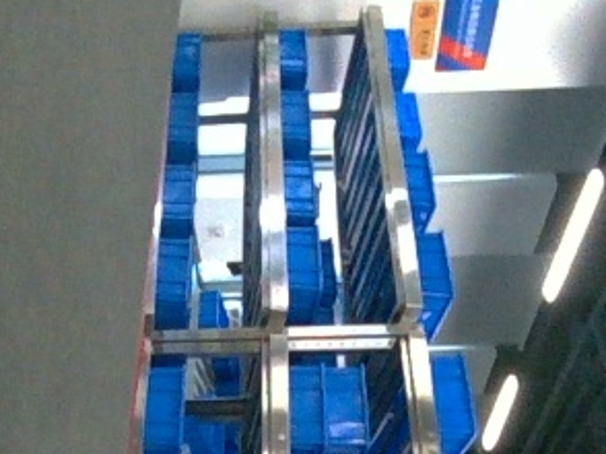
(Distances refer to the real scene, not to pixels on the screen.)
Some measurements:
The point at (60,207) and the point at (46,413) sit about 147 mm from each other.
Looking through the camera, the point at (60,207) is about 580 mm away.
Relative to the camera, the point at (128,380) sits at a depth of 797 mm.
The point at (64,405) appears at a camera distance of 582 mm.
